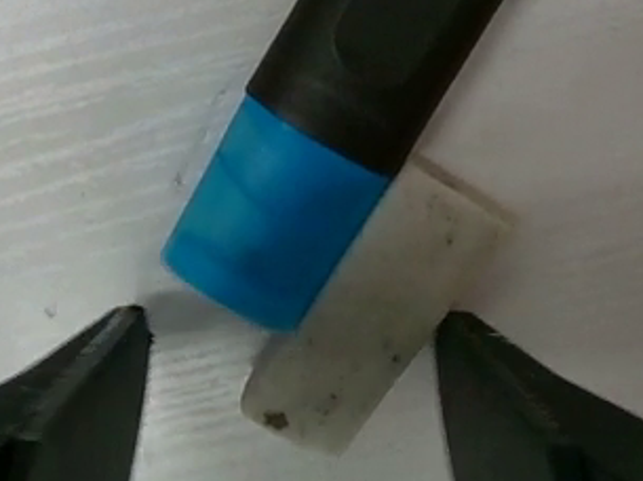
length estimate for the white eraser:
55 mm
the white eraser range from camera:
139 mm
